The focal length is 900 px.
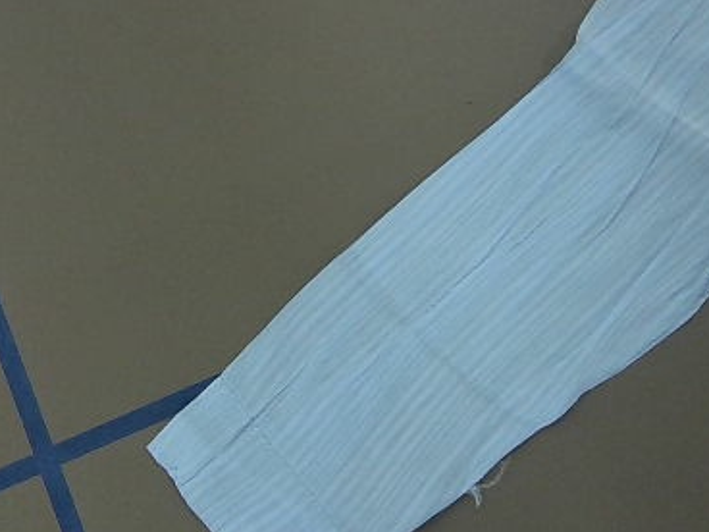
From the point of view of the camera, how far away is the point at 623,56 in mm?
450

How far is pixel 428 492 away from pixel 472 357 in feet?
0.22

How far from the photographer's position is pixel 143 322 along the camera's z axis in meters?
0.44

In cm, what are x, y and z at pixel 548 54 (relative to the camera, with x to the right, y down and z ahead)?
(9.8, -10.7, 45.2)

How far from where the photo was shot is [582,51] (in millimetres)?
450

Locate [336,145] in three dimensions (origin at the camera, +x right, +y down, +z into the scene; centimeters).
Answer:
(-0.9, -6.0, 44.7)

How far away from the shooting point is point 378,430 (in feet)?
1.43

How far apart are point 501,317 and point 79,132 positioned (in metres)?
0.23

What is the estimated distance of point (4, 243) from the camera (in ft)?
1.45

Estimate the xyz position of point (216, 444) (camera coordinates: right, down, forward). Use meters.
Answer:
(-0.065, 0.084, 0.431)

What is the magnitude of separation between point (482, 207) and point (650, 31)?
0.410ft

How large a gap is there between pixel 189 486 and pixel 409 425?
0.11m

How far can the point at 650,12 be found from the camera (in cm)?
45.2

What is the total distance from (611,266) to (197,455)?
0.719ft

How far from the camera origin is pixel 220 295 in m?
0.44

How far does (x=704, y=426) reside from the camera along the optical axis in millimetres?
437

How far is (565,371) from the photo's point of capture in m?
0.44

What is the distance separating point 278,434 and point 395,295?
0.285ft
